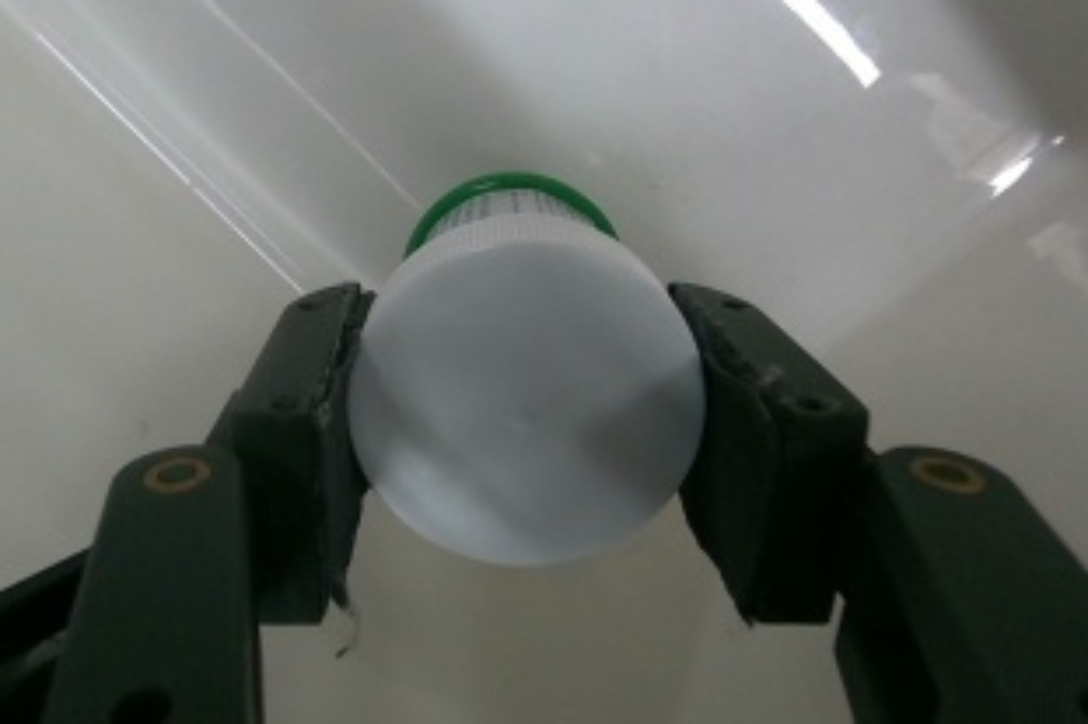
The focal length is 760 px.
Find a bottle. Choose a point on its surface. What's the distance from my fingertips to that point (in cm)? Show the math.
Where the fingertips would meet: at (513, 348), depth ≈ 11.2 cm
Bottle: at (519, 393), depth ≈ 8.5 cm
Forward = object depth - fingertip depth = 8.5 - 11.2 = -2.7 cm
Right of the fingertips ≈ -0.1 cm
Down from the fingertips ≈ 0.3 cm
Total distance = √(forward² + right² + down²) = √((-2.7)² + (-0.1)² + 0.3²) = 2.7 cm
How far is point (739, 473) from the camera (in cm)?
7.9
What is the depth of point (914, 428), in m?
0.138
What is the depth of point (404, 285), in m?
0.084
